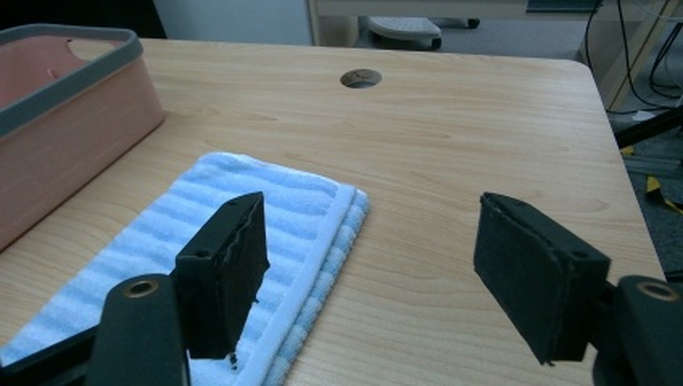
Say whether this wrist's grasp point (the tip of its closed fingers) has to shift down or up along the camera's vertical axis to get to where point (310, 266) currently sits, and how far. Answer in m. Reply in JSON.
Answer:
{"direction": "down", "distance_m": 0.039}

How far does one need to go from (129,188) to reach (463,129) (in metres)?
0.31

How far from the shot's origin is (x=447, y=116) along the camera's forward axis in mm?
344

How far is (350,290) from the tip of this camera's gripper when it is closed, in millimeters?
118

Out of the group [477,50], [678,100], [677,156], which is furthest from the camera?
[477,50]

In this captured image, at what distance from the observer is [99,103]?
12.04 inches

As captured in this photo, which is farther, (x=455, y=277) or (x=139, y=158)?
(x=139, y=158)

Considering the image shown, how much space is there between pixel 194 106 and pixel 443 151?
28.4 centimetres

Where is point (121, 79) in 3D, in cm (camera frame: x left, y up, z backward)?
(20.1, 10.4, -31.9)

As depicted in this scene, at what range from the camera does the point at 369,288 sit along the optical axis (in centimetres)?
21.7

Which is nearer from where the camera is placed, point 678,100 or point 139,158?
point 139,158

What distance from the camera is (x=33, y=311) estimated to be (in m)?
0.23

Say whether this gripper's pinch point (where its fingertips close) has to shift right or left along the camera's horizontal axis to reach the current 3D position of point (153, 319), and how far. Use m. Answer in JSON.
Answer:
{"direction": "left", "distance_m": 0.039}

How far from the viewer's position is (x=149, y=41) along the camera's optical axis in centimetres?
57.9

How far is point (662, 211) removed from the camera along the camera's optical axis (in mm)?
969

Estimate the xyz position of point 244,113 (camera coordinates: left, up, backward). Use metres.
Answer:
(0.105, 0.086, -0.381)

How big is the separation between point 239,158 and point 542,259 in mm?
248

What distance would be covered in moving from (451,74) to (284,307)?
330 millimetres

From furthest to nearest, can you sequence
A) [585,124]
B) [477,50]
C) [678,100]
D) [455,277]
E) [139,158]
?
[477,50], [678,100], [139,158], [585,124], [455,277]

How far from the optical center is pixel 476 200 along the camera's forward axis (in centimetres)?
26.2

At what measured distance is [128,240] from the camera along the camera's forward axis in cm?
23.6

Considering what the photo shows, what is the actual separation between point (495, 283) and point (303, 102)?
0.33m

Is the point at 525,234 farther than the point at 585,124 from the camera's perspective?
No

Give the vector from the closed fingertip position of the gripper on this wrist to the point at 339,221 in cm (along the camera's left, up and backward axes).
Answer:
(1.0, -1.3, -12.4)

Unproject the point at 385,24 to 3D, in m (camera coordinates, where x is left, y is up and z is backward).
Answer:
(-0.232, 0.867, -1.800)

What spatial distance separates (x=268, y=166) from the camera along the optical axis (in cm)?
27.8

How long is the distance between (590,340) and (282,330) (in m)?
0.15
